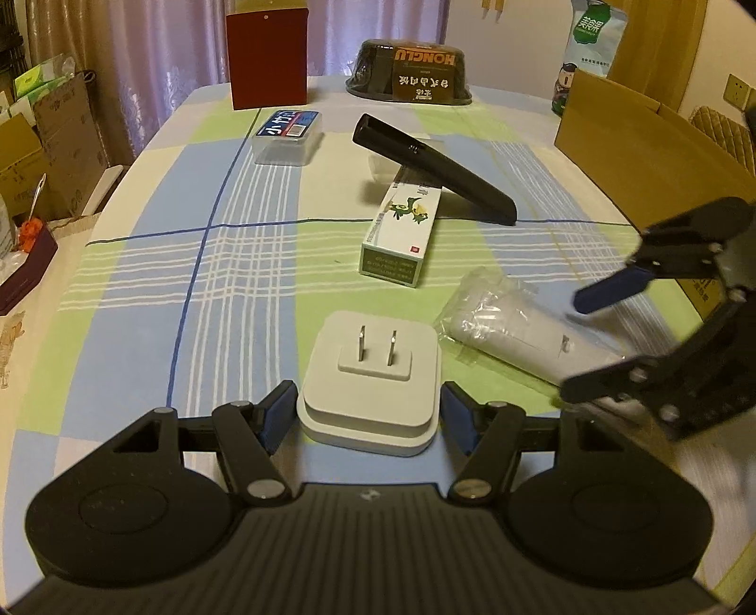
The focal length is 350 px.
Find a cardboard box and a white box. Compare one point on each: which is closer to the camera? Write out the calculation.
Cardboard box: at (649, 161), depth: about 26.3 cm
White box: at (395, 244), depth: about 21.1 cm
Depths: 21.1 < 26.3
Answer: white box
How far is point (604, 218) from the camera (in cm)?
31.1
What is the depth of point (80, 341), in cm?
17.3
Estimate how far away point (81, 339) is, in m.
0.174
